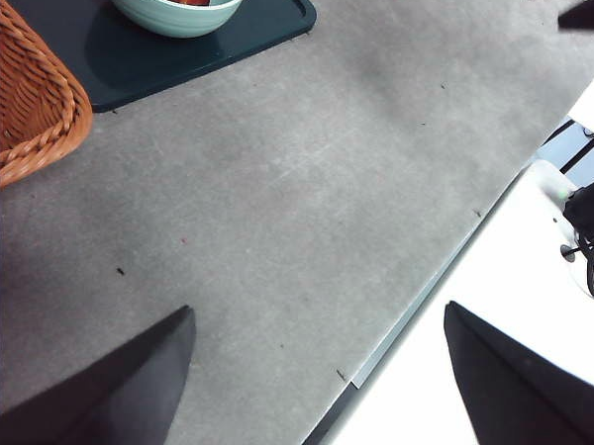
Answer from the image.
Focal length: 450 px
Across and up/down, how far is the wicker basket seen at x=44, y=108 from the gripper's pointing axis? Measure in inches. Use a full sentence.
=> The in-plane displacement from the gripper axis to the wicker basket seen at x=44, y=108 amounts to 6.3 inches left and 1.3 inches up.
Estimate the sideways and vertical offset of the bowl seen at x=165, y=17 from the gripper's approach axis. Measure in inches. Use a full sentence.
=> To line the gripper up with the bowl seen at x=165, y=17 in its own frame, it should move 4.5 inches left and 3.4 inches up.
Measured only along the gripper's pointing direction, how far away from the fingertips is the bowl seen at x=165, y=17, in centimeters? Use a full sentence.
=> In the pointing direction, the distance still to close between the jaws and the bowl seen at x=165, y=17 is 24.9 centimeters.
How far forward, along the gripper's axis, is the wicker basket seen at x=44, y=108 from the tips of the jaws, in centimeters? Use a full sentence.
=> The gripper's remaining advance to be level with the wicker basket seen at x=44, y=108 is 15.7 centimeters.
